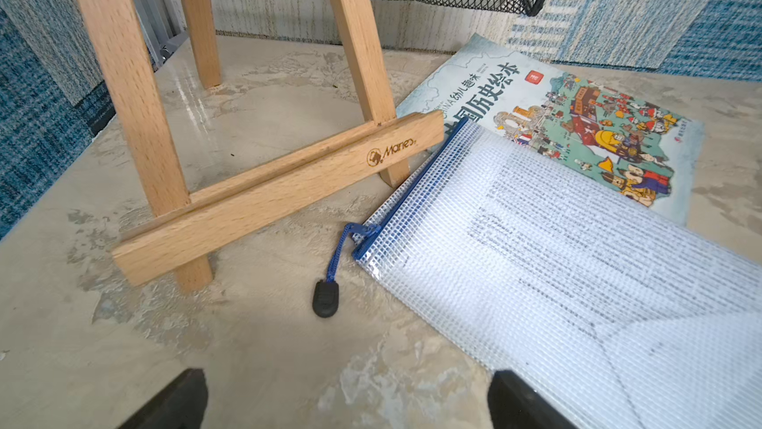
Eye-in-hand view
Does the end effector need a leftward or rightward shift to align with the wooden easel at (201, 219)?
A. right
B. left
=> B
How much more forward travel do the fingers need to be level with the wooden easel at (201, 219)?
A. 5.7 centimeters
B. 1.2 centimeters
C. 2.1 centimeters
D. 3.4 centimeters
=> A
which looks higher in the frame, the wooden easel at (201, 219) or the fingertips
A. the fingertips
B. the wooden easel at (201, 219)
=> B
